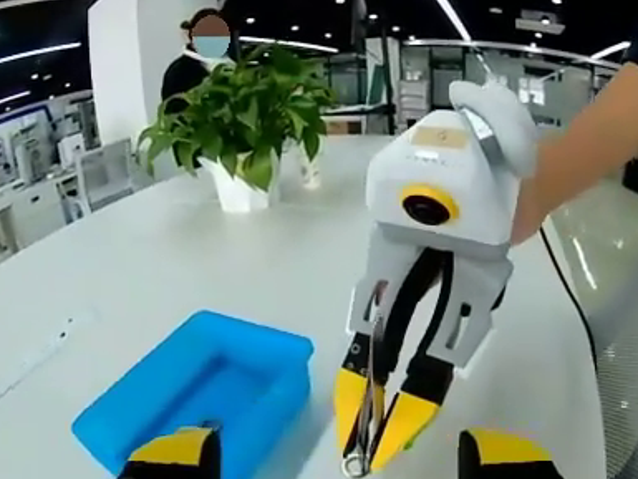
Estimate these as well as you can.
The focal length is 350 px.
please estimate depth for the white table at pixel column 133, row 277 About 0.494 metres.
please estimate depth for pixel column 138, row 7 About 2.305 metres.
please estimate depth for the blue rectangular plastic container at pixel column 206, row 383 About 0.284 metres.
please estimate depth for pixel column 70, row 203 About 2.213 metres.
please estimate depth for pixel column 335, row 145 About 1.516 metres.
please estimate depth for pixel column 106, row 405 About 0.207 metres.
